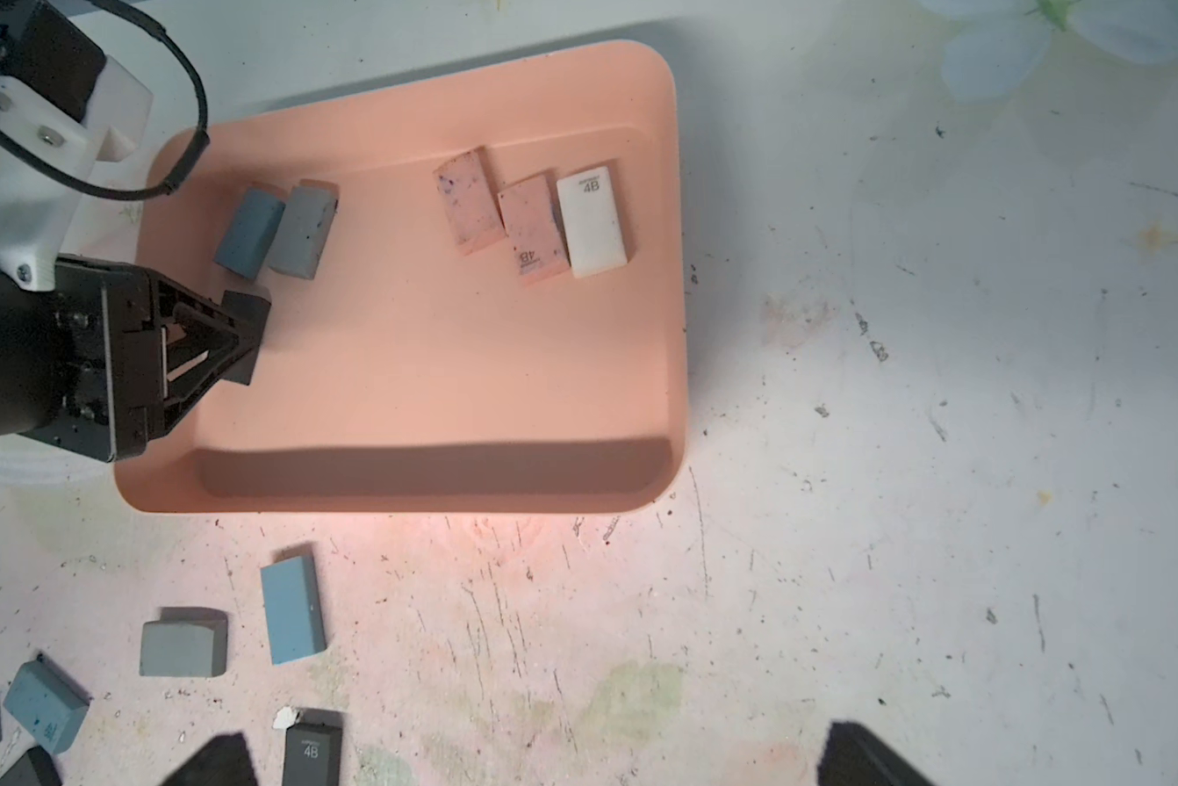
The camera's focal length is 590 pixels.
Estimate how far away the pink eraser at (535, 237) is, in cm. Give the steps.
Actual size ~ 4.9 cm
Edge pixels: (521, 181), (545, 278)
Size in pixels = sqrt((545 - 521)**2 + (278 - 181)**2) = 100 px
Depth = focal length * actual size / size in pixels = 590 * 4.9 / 100 = 28.9 cm
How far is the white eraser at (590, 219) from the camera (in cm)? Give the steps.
Actual size ~ 4.7 cm
Edge pixels: (580, 172), (601, 272)
Size in pixels = sqrt((601 - 580)**2 + (272 - 172)**2) = 102 px
Depth = focal length * actual size / size in pixels = 590 * 4.7 / 102 = 27.2 cm
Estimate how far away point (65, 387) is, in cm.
20.7
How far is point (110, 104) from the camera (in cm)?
20.3
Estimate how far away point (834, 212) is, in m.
0.262
